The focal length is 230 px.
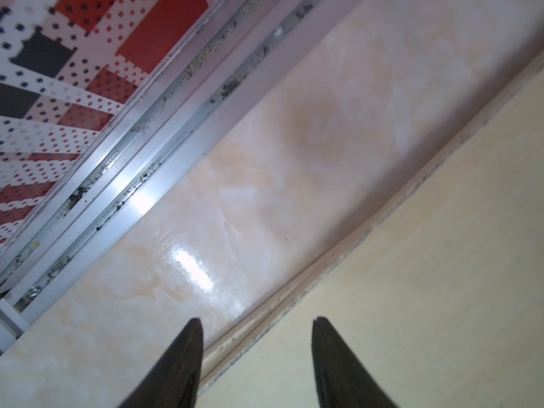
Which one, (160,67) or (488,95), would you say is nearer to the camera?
(488,95)

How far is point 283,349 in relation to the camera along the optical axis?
163 millimetres

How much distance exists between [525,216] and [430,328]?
0.279 ft

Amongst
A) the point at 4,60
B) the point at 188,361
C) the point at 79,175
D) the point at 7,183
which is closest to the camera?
the point at 188,361

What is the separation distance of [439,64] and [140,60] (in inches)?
7.60

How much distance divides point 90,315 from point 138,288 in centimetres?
4.5

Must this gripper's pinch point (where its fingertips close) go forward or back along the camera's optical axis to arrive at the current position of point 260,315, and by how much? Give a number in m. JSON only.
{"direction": "forward", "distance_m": 0.061}

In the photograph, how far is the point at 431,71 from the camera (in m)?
0.138

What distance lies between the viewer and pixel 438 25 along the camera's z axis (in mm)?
134

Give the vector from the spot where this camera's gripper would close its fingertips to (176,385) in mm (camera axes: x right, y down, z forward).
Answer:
(-21, 0, -30)

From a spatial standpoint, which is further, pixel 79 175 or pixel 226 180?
pixel 79 175

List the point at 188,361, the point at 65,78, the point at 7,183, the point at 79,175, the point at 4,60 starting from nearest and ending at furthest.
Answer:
the point at 188,361
the point at 4,60
the point at 65,78
the point at 7,183
the point at 79,175

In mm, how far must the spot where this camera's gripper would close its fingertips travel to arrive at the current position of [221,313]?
77

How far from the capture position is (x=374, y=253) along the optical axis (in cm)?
15.2

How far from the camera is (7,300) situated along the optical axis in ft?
0.593

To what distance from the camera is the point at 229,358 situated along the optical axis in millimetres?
165

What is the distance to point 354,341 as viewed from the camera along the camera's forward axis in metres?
0.161

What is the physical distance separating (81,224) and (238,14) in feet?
0.645

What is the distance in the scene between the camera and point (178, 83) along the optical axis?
0.595 ft

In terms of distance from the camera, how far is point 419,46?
0.136 m

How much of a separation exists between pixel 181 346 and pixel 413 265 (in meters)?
0.143

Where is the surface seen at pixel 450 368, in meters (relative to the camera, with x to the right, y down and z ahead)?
(0.119, 0.103, 0.163)

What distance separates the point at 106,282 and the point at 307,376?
15.7 centimetres

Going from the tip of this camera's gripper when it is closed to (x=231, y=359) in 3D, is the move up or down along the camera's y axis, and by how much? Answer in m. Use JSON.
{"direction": "down", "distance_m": 0.055}

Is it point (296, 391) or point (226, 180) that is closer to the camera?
point (226, 180)

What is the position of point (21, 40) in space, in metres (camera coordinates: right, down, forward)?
(-0.114, -0.069, 0.095)

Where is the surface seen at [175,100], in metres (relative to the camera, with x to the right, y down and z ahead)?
(-0.079, -0.079, 0.180)
